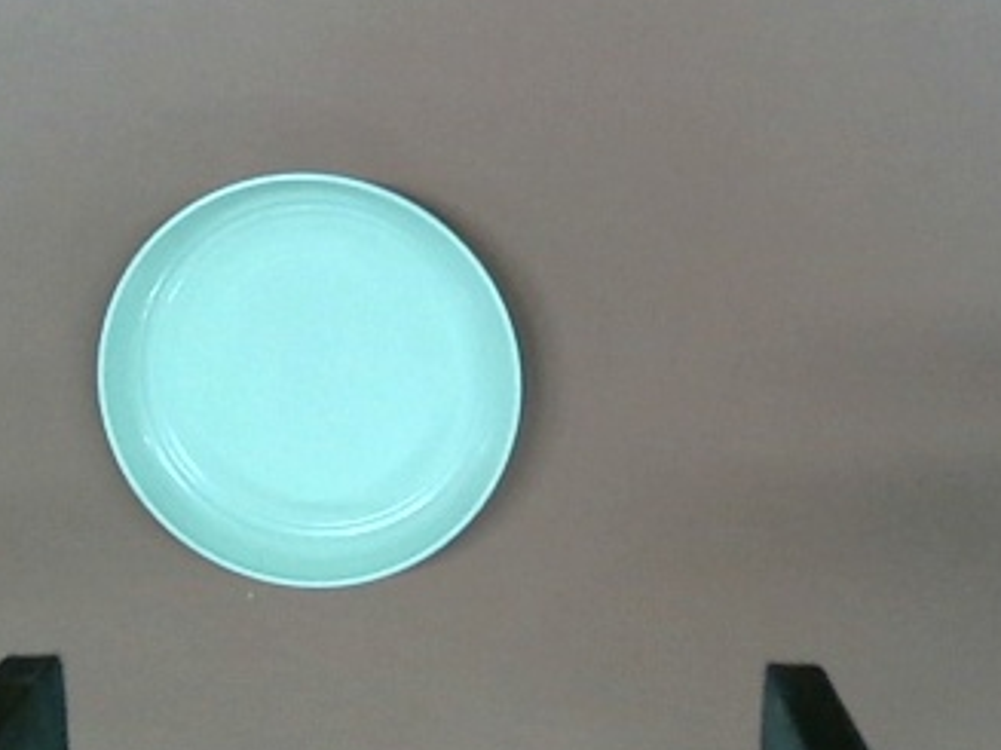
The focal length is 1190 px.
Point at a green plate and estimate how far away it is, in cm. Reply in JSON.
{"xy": [307, 381], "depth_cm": 57.5}
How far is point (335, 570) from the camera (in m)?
0.575
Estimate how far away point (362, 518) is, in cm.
58.1
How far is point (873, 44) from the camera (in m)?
0.546
